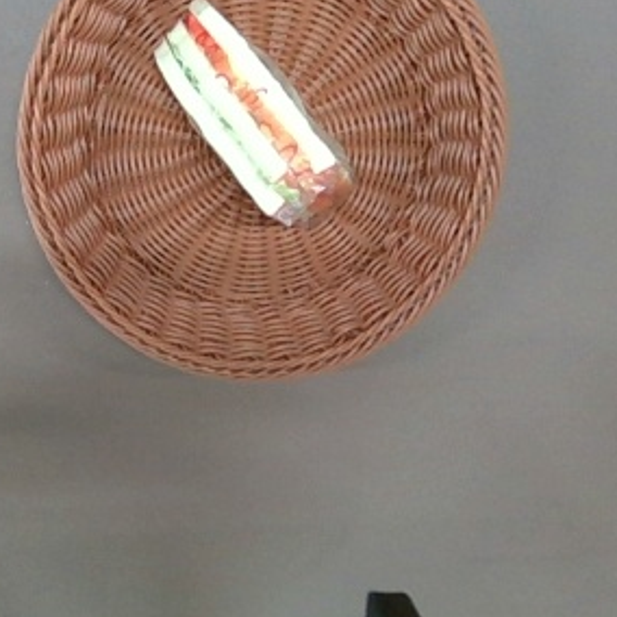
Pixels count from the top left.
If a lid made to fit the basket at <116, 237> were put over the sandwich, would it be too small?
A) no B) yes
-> A
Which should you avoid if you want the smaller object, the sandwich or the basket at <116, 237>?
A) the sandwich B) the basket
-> B
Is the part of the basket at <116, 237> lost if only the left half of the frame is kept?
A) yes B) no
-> B
